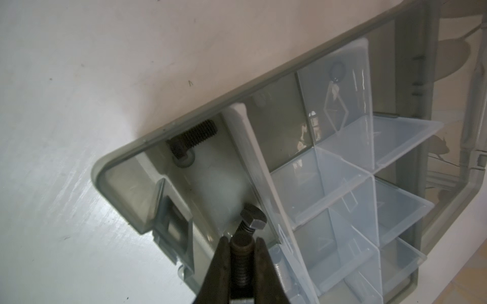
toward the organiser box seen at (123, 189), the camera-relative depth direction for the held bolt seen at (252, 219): closer
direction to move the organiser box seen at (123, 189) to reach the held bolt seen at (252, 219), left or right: right
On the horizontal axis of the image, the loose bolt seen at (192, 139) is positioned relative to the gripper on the left.
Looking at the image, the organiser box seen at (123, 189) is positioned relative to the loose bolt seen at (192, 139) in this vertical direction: down.
